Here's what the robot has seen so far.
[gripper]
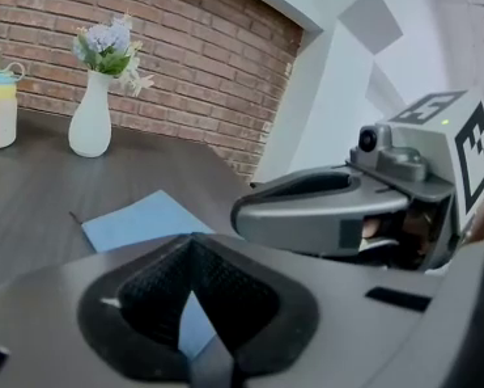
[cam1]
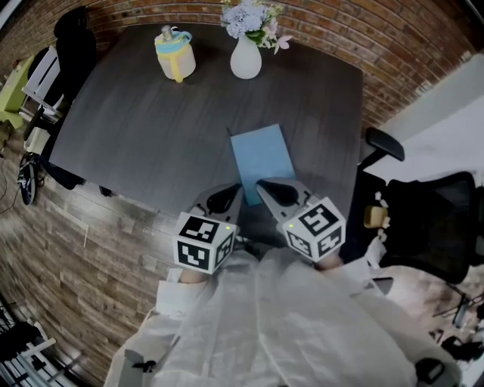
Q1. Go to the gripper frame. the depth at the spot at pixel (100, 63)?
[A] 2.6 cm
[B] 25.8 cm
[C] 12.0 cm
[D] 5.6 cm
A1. B

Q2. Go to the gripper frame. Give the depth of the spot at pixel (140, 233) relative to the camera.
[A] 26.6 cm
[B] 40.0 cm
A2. A

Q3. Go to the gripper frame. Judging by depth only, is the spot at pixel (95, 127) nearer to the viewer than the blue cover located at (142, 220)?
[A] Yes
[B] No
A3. B

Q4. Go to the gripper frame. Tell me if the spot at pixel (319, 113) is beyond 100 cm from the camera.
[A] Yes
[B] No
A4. B

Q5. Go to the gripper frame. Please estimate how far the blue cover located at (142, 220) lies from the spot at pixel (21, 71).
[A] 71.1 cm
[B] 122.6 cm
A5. A

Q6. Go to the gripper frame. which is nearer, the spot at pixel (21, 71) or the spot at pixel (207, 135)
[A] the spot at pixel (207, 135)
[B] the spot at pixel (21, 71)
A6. B

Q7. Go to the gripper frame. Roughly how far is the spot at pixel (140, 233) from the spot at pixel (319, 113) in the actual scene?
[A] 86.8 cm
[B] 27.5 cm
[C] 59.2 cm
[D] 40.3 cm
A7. A

